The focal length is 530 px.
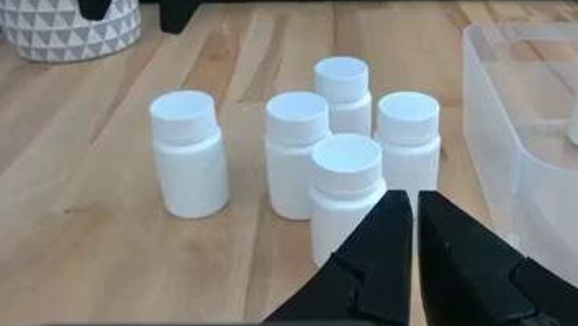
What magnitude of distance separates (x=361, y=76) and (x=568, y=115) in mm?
182

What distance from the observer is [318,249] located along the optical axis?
0.292 metres

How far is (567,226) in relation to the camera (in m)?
0.241

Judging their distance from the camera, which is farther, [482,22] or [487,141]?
[482,22]

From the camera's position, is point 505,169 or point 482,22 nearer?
point 505,169

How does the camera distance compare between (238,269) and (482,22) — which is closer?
(238,269)

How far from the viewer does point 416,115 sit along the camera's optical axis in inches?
11.51

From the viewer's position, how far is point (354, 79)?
1.103ft

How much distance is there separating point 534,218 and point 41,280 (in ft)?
0.848

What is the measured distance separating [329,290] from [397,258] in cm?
1.3

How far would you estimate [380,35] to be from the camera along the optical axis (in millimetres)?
602

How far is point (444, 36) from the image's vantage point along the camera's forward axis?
0.588 meters

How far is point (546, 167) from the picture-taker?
0.224 metres

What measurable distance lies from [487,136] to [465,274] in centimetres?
26.3

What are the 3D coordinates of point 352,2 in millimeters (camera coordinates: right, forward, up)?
(87, 711, 218)

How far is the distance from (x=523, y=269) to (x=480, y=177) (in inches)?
11.75

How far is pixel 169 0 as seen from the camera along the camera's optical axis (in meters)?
0.252

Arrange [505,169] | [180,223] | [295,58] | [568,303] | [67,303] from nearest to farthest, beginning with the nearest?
1. [568,303]
2. [505,169]
3. [67,303]
4. [180,223]
5. [295,58]

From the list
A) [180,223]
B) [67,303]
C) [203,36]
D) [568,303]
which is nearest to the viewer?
[568,303]

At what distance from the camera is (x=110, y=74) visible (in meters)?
0.539

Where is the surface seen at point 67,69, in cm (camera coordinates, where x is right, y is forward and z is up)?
(-21.3, 55.6, 9.2)

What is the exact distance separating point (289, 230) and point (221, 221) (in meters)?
0.043

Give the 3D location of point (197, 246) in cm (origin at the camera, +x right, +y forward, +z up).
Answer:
(-5.1, 32.3, -4.8)
